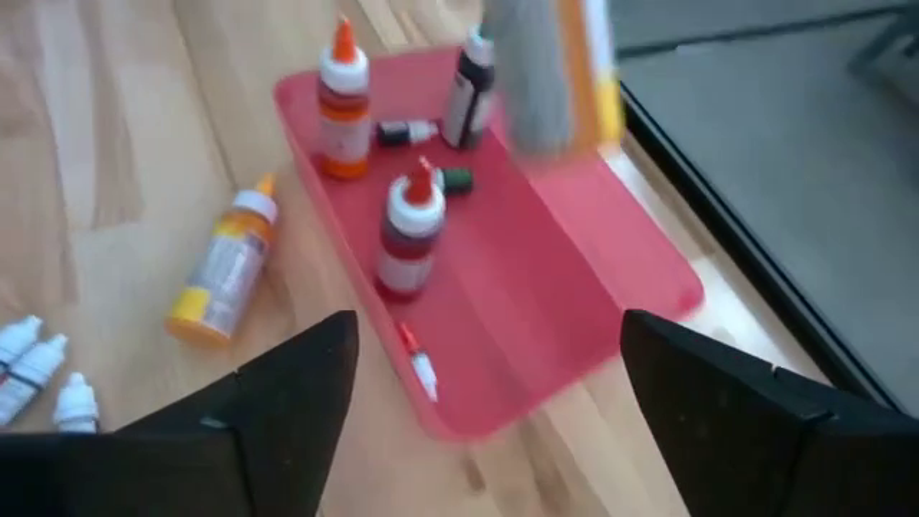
Question: Pretend the robot grabs the orange bottle @ <346, 65> and brings it to the red tray @ <511, 318>. Does the gripper carry it left or right in the frame?
Answer: right

Question: As the frame is displayed, does the red tray @ <511, 318> sit down or up from the orange bottle @ <346, 65>?
Answer: down

Question: For the orange bottle @ <346, 65>, the stationary target, which direction must the yellow bottle @ <208, 308> be moved horizontally in the image?
Answer: right

Question: Is the yellow bottle @ <208, 308> too wide for a 0.02 m grip?
Answer: yes

Question: Going by the picture alone, is the orange bottle @ <346, 65> up or down from the yellow bottle @ <208, 308>? One word.
Answer: up

